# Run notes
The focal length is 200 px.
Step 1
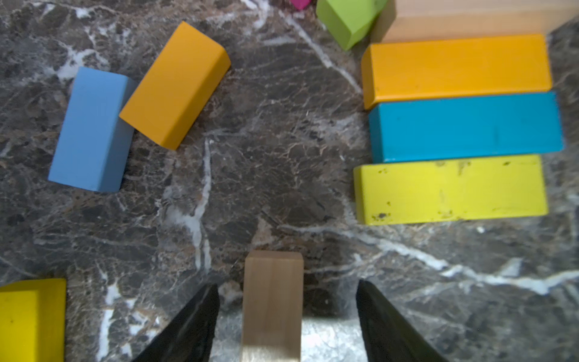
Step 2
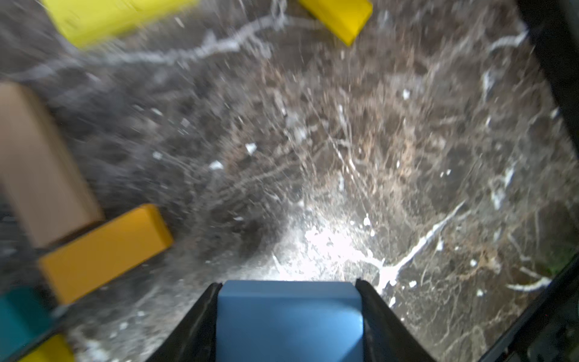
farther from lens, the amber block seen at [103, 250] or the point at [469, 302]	The point at [469, 302].
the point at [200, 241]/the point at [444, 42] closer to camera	The point at [200, 241].
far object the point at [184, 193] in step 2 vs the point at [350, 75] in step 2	The point at [350, 75] in step 2.
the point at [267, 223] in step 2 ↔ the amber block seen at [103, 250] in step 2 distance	9.8cm.
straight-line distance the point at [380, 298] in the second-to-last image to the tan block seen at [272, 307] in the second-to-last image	4.9cm.
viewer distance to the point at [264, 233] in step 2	15.1cm.
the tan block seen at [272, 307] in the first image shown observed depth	9.8cm.
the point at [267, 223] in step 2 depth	15.2cm.
